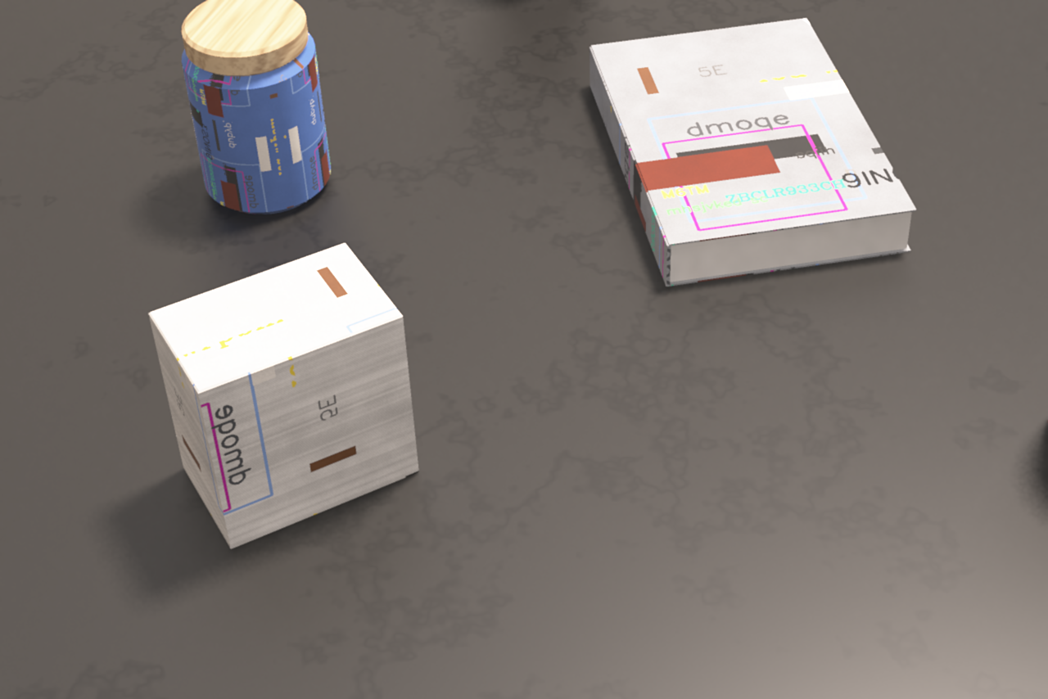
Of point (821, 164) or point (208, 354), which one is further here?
point (821, 164)

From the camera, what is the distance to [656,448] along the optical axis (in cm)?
85.4

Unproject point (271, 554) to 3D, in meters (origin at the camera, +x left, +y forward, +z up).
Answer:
(0.114, 0.811, -0.093)

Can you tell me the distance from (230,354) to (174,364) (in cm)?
2.8

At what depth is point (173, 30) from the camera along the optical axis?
3.776 feet

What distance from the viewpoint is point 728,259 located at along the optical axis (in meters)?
0.941

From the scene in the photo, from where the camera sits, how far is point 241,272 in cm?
96.4

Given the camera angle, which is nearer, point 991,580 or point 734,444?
point 991,580

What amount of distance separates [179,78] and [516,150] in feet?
0.739

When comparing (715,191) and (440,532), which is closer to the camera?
(440,532)

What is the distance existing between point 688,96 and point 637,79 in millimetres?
34

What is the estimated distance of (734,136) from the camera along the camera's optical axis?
994 millimetres

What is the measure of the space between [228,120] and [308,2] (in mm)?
242

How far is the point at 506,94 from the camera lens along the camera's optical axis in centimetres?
108.3

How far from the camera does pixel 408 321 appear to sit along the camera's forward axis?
36.58 inches

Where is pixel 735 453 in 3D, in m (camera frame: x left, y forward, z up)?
(-0.100, 0.850, -0.049)

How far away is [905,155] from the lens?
3.357ft
